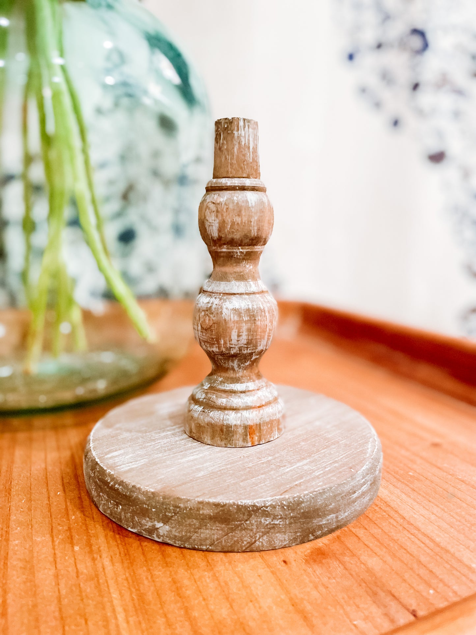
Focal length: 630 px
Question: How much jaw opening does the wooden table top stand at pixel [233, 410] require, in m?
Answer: 0.108 meters.

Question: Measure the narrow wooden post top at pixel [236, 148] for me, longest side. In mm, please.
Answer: 25 millimeters.

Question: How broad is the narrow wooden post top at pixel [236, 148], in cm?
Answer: 1.8 centimeters.

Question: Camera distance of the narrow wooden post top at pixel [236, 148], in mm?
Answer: 260 millimeters.

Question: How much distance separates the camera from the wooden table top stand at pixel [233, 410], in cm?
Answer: 26.6 centimeters.

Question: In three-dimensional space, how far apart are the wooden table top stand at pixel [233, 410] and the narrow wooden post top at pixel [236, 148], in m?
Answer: 0.110 meters.

